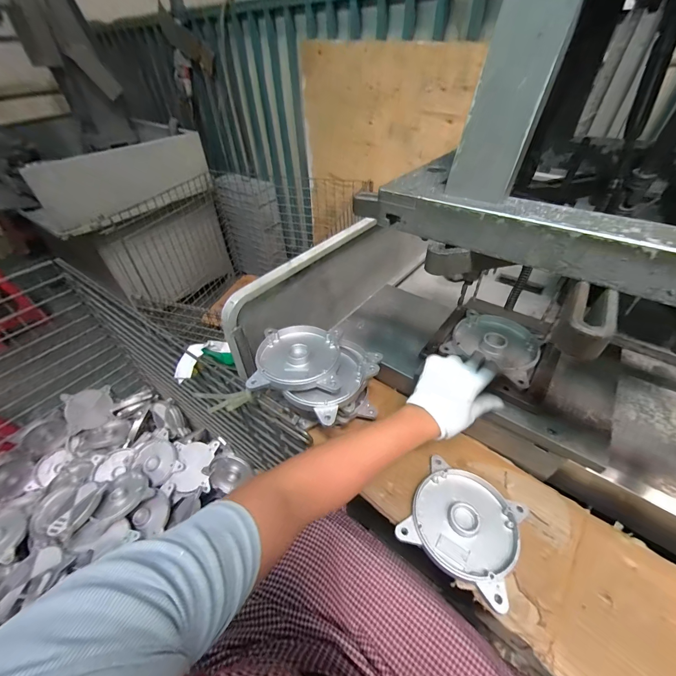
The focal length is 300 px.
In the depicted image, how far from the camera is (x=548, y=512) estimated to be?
17.91 inches

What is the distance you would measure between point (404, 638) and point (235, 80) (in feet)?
8.492

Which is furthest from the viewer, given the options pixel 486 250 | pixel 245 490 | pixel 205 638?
pixel 245 490

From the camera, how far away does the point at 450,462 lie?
0.521 meters

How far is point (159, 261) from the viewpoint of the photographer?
63.51 inches

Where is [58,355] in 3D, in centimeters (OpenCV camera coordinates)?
(-89.9, 5.5, 98.1)

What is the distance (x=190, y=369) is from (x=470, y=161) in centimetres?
56.1

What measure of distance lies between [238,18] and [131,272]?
142.2cm

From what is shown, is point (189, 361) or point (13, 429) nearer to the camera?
point (189, 361)

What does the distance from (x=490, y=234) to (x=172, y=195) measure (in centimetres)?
177.7

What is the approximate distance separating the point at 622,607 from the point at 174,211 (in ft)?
6.664

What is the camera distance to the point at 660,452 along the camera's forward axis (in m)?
0.468

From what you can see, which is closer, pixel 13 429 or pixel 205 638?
pixel 205 638

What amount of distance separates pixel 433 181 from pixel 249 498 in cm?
40.2

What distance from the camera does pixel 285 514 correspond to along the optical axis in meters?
0.322

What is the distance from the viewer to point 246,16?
1.538 m

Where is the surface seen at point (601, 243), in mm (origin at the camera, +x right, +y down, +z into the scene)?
(206, -74, 238)

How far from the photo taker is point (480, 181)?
0.947ft

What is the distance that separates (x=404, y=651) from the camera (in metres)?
0.488

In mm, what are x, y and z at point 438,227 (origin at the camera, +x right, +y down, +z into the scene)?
(102, -113, 311)

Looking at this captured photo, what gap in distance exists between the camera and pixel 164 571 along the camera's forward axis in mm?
210

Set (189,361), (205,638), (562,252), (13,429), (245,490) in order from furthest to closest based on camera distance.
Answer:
1. (13,429)
2. (189,361)
3. (245,490)
4. (562,252)
5. (205,638)

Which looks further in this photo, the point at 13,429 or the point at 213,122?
the point at 213,122
